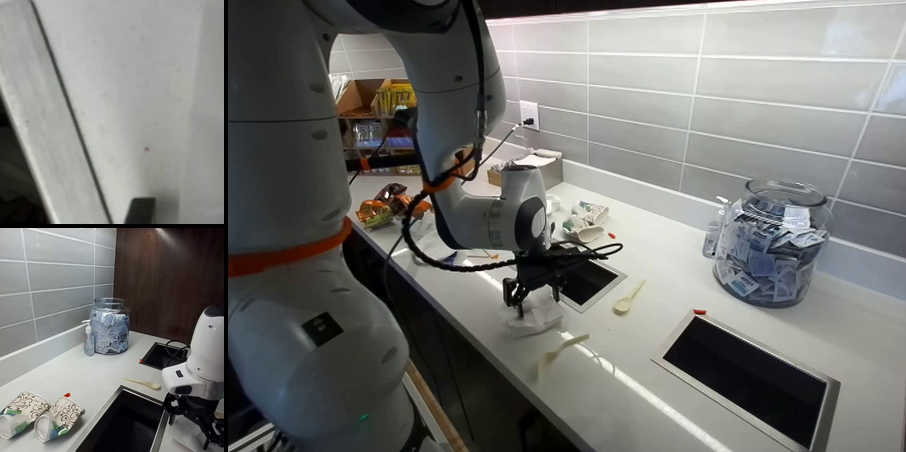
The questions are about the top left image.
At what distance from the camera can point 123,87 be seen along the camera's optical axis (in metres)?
0.15

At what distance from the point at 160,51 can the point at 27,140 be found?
0.05m

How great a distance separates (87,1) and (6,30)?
0.080 feet

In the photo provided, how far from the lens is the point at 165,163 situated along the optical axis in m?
0.16

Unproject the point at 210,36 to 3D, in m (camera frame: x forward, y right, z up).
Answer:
(0.148, 0.028, 0.021)

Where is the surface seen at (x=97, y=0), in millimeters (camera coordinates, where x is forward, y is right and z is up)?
(152, -3, 31)

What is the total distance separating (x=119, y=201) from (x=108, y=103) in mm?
31

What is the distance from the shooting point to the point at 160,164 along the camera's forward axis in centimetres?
15.8

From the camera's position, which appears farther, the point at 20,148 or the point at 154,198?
the point at 20,148

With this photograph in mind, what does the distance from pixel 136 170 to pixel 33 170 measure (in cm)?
3.1

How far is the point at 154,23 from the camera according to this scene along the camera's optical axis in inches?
5.92

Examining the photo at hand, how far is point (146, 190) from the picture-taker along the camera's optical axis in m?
0.16

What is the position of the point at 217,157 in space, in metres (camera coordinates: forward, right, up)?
(0.154, 0.032, -0.014)

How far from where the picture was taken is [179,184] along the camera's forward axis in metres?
0.16

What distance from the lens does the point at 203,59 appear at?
0.491 ft

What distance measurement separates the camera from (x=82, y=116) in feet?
0.52

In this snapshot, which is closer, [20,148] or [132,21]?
[132,21]

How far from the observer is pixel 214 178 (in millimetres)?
156
